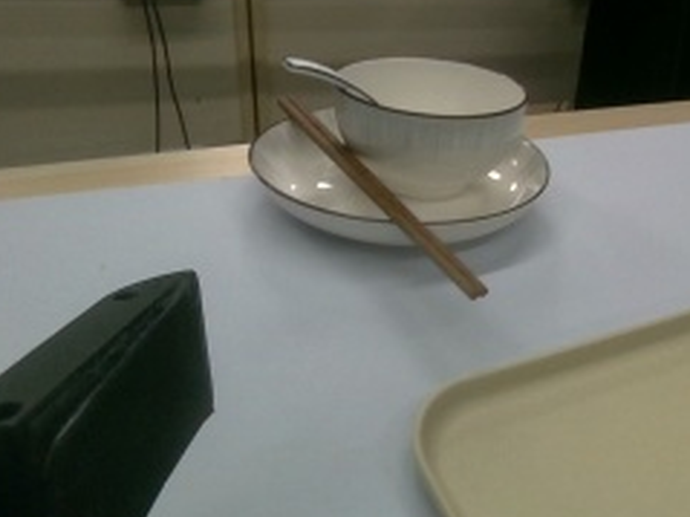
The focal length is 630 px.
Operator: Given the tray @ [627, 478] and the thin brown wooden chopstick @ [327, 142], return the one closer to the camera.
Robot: the tray
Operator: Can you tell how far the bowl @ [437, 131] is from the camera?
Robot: about 0.330 meters
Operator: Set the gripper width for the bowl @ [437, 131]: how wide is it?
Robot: about 0.103 meters
